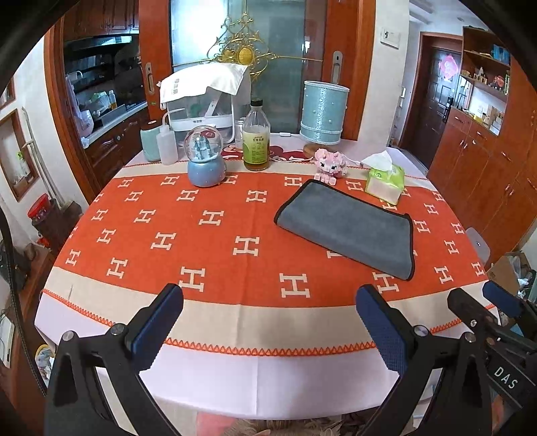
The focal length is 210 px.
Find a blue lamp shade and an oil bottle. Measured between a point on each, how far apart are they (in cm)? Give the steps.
Blue lamp shade: at (324, 112), depth ~ 50.3 cm
Oil bottle: at (256, 141), depth ~ 49.4 cm
Offset across the image ~ 21.6 cm
Depth offset = 50.3 - 49.4 = 0.9 cm
Straight-line distance = sqrt(offset across the image**2 + depth offset**2) = sqrt(21.6**2 + 0.9**2) = 21.6 cm
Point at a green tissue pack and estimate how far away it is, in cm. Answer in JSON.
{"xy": [384, 181], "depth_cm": 45.9}
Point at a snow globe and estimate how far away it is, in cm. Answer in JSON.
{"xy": [205, 161], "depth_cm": 46.0}
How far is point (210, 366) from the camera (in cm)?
23.1
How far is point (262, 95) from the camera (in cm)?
71.4
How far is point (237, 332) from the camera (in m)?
0.270
